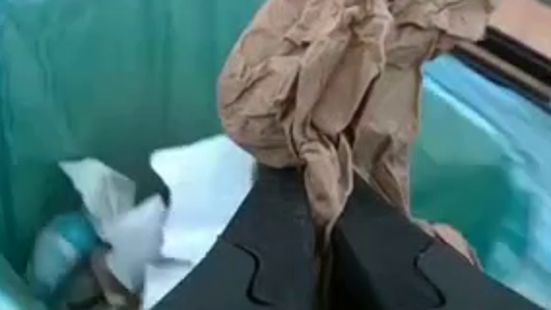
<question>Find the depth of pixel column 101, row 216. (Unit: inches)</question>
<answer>13.9 in</answer>
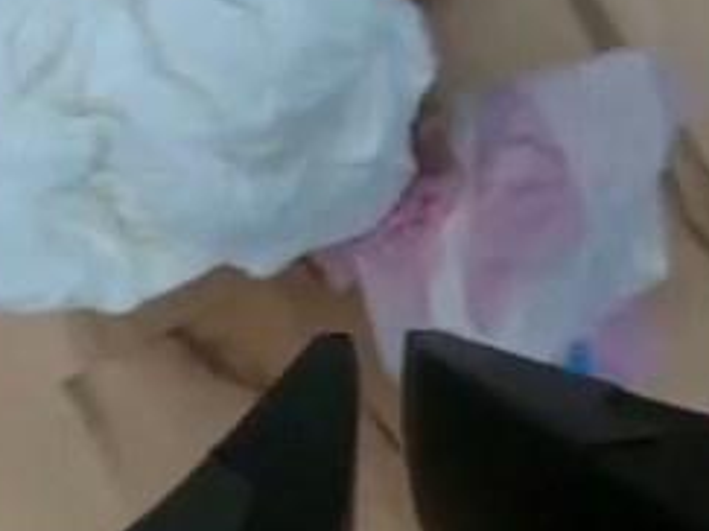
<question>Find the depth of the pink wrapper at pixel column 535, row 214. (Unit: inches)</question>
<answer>5.6 in</answer>
